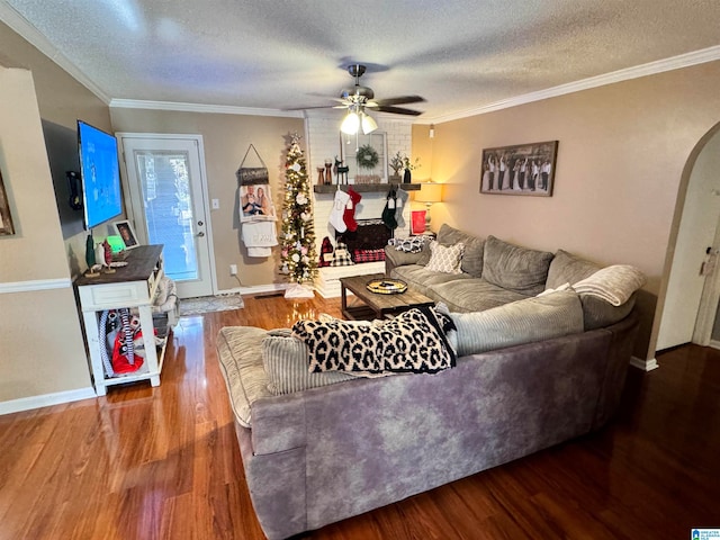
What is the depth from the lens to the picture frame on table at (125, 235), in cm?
391.8
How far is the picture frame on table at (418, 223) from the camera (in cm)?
560.9
